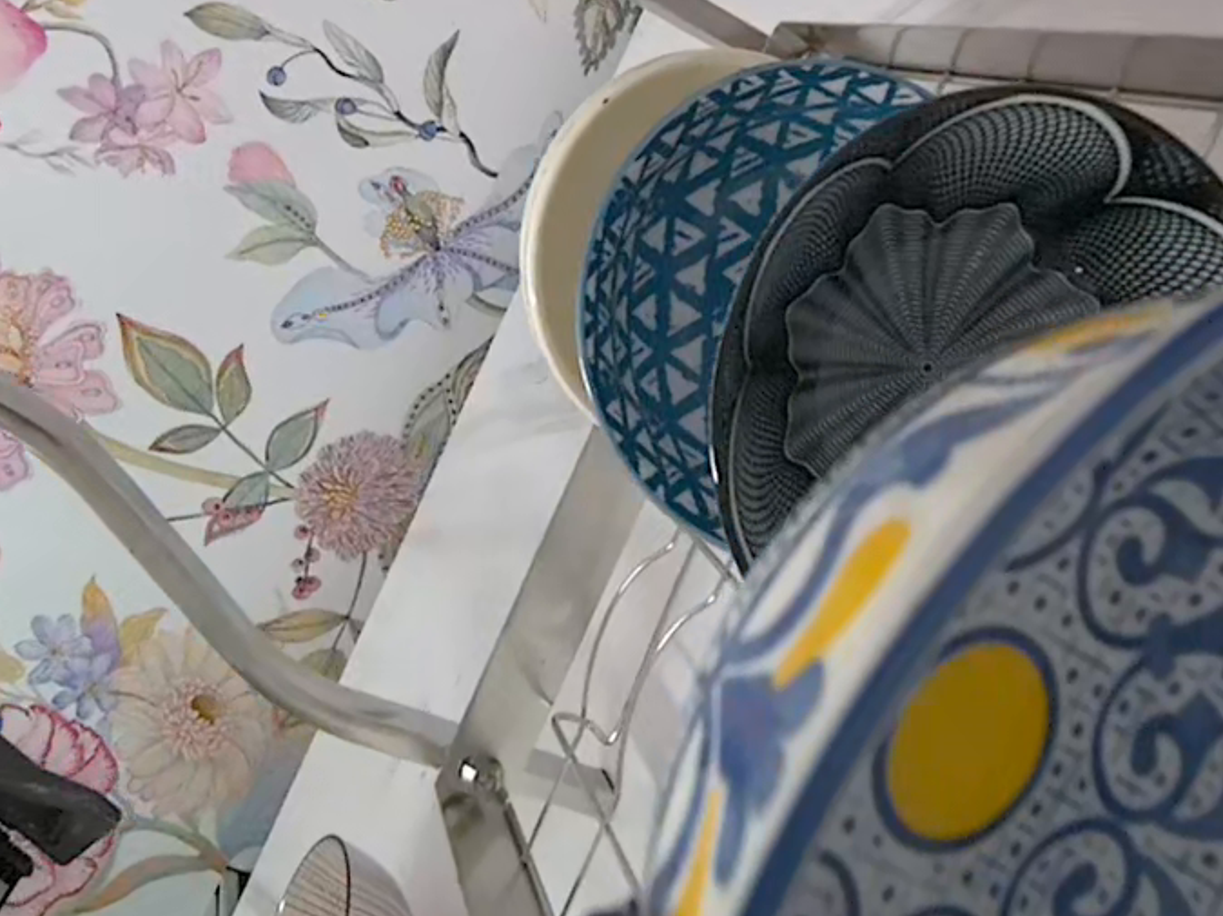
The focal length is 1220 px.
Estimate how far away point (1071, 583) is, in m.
0.135
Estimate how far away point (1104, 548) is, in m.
0.135
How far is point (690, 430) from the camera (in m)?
0.271
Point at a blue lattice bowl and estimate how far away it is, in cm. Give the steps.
Pixel: (737, 149)
Endpoints: (624, 456), (806, 61)
Span in the image = √((806 - 624)² + (456 - 61)²) = 435 px
Real span ≈ 10.0 cm
Depth = focal length · real span / span in the image = 1220 · 10.0 / 435 = 28.0 cm
